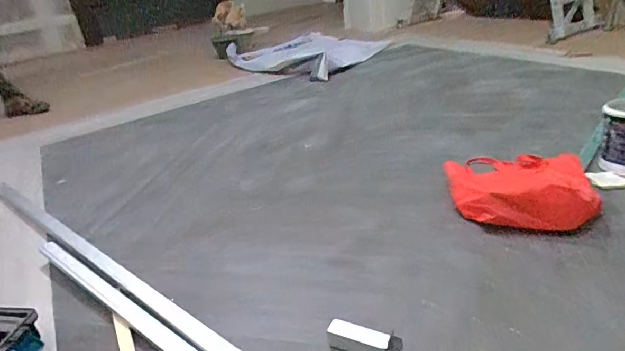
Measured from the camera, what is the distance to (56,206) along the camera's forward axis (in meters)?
1.67

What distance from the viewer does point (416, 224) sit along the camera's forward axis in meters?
1.13

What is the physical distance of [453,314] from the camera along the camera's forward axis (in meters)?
0.86

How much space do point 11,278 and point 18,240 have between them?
0.13 metres

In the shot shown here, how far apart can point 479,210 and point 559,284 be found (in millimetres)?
252

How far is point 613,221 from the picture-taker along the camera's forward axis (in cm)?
100.1

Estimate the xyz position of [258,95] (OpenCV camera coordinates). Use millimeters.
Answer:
(-262, -389, 1992)

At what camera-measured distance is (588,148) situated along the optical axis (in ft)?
4.12

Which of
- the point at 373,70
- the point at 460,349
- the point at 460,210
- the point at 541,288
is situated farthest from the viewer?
the point at 373,70

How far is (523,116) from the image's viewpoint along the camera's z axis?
161.4 centimetres

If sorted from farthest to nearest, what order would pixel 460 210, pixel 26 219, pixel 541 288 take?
pixel 26 219 → pixel 460 210 → pixel 541 288

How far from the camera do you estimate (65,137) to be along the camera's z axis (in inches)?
73.36

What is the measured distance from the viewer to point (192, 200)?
138.0 centimetres

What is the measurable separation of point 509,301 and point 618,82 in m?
1.15

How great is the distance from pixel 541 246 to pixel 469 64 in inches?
63.87

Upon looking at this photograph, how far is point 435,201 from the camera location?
118.3 cm

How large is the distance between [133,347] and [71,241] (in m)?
0.46

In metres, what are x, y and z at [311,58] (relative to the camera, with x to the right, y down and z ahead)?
(-0.008, -0.693, 2.411)

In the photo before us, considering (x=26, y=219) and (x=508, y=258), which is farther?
(x=26, y=219)

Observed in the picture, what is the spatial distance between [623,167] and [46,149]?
7.270ft

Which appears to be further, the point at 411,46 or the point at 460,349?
the point at 411,46

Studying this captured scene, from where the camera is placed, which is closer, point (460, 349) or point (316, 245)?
point (460, 349)

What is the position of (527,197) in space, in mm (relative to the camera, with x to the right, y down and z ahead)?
(549, 57, 1038)
